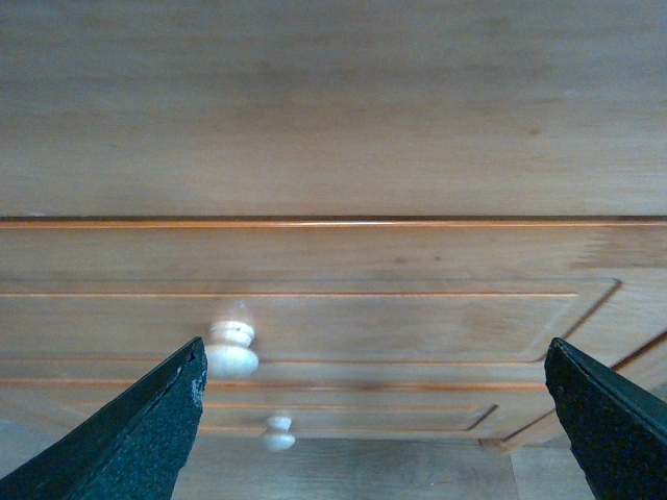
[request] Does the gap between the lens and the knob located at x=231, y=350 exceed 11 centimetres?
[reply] Yes.
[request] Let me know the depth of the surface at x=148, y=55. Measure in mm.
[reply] 73 millimetres.
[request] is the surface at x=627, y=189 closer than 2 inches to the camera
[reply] No.
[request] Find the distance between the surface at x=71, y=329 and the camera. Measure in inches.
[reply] 6.8 inches.
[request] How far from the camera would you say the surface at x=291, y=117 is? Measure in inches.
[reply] 3.3 inches.
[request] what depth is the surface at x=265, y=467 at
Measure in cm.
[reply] 44.9 centimetres.
